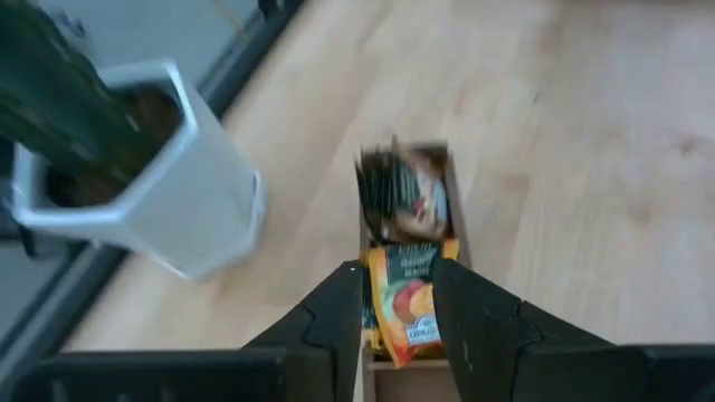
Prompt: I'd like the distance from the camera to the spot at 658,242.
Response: 11.0 inches

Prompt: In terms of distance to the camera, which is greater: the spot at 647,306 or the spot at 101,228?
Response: the spot at 647,306

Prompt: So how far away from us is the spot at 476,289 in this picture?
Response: 3.2 inches

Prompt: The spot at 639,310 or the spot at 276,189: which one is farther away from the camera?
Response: the spot at 276,189

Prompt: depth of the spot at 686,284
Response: 10.4 inches

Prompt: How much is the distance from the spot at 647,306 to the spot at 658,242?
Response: 2.1 inches

